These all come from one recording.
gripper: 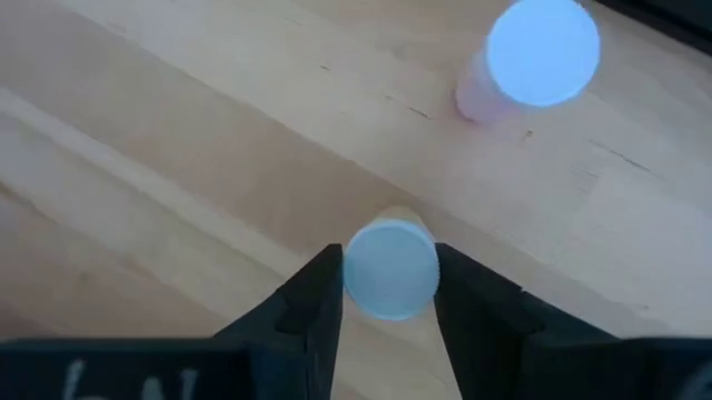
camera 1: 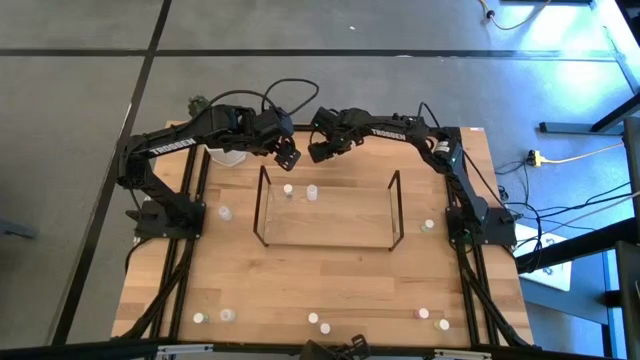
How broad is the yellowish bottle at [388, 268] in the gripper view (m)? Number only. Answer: 0.028
